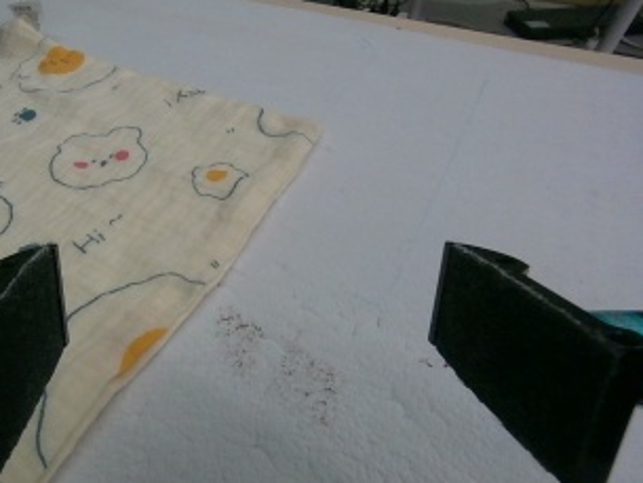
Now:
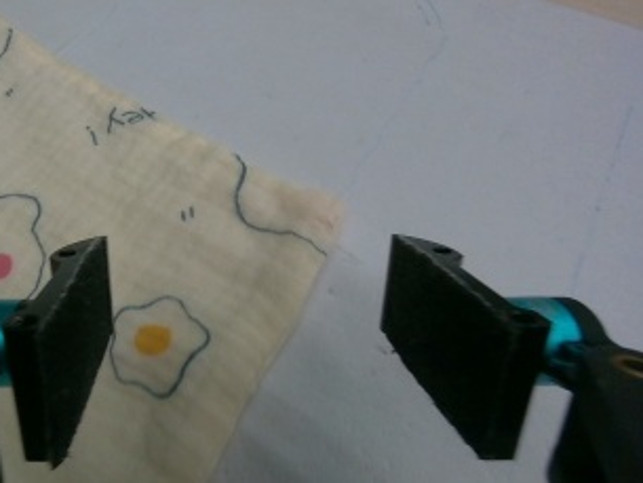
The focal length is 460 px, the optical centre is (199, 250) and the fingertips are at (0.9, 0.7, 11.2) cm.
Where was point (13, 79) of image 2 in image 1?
[117, 82]
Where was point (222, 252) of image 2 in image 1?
[252, 144]
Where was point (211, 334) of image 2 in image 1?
[249, 174]
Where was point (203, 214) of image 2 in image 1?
[239, 130]
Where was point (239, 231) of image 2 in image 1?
[261, 136]
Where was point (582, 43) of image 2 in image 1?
[457, 53]
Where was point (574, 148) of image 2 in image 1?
[454, 97]
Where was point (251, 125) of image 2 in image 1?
[264, 92]
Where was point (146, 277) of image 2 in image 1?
[209, 155]
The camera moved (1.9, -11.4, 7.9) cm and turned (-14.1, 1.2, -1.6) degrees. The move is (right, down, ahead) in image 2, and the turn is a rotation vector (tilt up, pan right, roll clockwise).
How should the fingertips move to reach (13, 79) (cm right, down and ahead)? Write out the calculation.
In image 1: (117, 82)
Lens distortion: small
With the camera's turn undone = (117, 82) rotated by (14.1, -1.2, 1.6) degrees = (102, -66)
Parallax in y = -66 − 79 = -145 px
Pixels from centre = -66 − 250 = -316 px
Depth = (focal length × move down − pixels from centre × move ahead) ÷ parallax = (460 × (-11.4) − (-316) × 7.9) ÷ (-145) = (-5244 − (-2496.4)) ÷ (-145) = -2747.6 ÷ (-145) = 18.9 cm
Right of the camera = (x − centre x) × depth ÷ focal length = (13 − 199) × 18.9 ÷ 460 = -7.6 cm
Down from the camera = (y − centre y) × depth ÷ focal length = (79 − 250) × 18.9 ÷ 460 = -7.0 cm
Offset = (right, down, depth) − fingertips = (-7.6, -7.0, 18.9) − (0.9, 0.7, 11.2) = (-8.5, -7.7, 7.7) cm
Would closing now pinch that exact spot? no
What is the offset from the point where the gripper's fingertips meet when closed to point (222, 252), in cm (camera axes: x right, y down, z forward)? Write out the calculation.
In image 1: (252, 144)
Lens distortion: small
With the camera's turn undone = (252, 144) rotated by (14.1, -1.2, 1.6) degrees = (252, 17)
Parallax in y = 17 − 252 = -235 px
Pixels from centre = 17 − 250 = -233 px
Depth = (focal length × move down − pixels from centre × move ahead) ÷ parallax = (460 × (-11.4) − (-233) × 7.9) ÷ (-235) = (-5244 − (-1840.7)) ÷ (-235) = -3403.3 ÷ (-235) = 14.5 cm
Right of the camera = (x − centre x) × depth ÷ focal length = (222 − 199) × 14.5 ÷ 460 = 0.7 cm
Down from the camera = (y − centre y) × depth ÷ focal length = (252 − 250) × 14.5 ÷ 460 = 0.1 cm
Offset = (right, down, depth) − fingertips = (0.7, 0.1, 14.5) − (0.9, 0.7, 11.2) = (-0.2, -0.6, 3.3) cm
Would closing now pinch that exact spot? no
